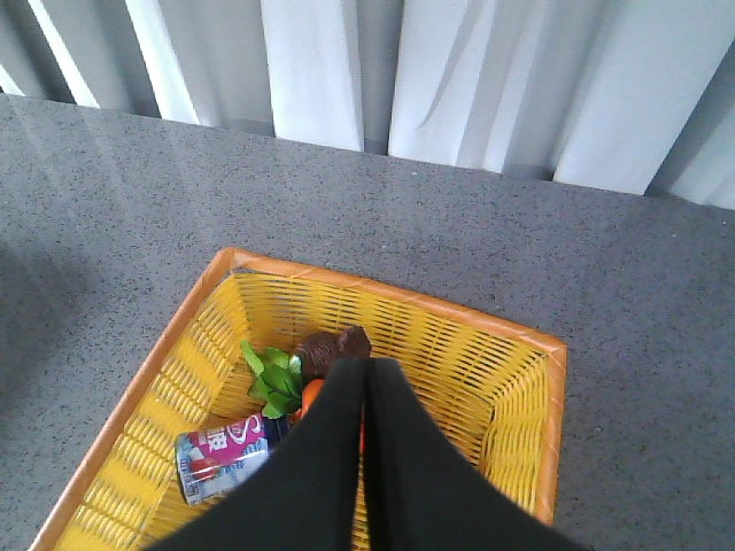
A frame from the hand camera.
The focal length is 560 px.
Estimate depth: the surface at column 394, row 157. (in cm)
Approx. 62.2 centimetres
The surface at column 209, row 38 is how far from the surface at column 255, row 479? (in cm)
Approx. 58.7 centimetres
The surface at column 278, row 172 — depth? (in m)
Approx. 0.606 metres
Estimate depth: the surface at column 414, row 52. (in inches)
Approx. 20.2 inches
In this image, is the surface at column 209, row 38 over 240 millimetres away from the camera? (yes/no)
Yes
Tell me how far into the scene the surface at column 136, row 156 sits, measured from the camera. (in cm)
Approx. 61.1 centimetres
